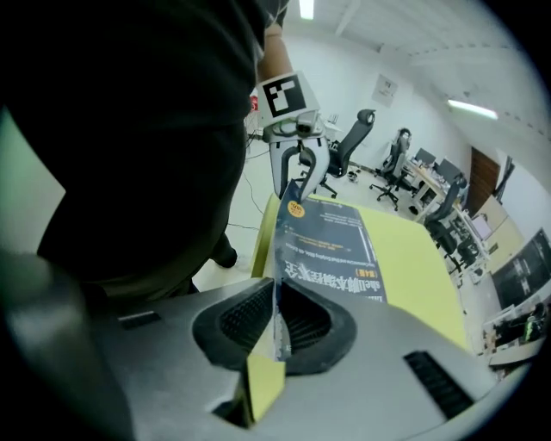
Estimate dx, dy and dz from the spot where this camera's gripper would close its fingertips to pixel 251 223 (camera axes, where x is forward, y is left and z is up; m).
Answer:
(1.146, 0.232, -0.014)

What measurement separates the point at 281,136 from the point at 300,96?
0.215ft

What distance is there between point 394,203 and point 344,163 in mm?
1597

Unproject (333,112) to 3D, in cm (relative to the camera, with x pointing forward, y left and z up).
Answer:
(221.6, -123.2, 224.2)

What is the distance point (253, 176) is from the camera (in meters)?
1.82

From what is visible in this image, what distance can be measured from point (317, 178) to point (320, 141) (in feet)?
0.20

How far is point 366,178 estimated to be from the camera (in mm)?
2508

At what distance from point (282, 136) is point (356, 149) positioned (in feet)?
11.34

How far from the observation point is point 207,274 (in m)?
0.86

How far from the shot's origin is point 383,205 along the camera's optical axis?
188.9cm

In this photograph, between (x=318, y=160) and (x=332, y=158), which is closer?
(x=318, y=160)

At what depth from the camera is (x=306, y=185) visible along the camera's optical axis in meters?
0.21

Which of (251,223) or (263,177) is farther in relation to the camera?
(263,177)

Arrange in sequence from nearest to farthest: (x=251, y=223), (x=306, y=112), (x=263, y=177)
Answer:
(x=306, y=112) → (x=251, y=223) → (x=263, y=177)

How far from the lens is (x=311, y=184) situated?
210mm

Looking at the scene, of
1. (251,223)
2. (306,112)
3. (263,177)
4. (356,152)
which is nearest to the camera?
(306,112)

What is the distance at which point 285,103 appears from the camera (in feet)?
0.49

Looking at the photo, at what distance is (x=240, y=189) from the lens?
157.1 centimetres

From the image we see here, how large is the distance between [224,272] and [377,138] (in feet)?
12.52

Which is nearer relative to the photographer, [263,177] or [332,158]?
[332,158]

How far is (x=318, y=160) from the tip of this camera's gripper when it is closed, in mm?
185

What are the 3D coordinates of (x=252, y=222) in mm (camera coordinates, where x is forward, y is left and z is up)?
(1262, 232, -59)

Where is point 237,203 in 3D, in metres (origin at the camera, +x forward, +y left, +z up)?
(1.405, 0.434, 0.144)

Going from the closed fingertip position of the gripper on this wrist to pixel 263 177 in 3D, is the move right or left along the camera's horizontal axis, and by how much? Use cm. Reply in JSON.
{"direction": "left", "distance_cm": 17.3}

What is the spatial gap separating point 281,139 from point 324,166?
0.08 metres

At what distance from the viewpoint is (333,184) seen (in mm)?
2014
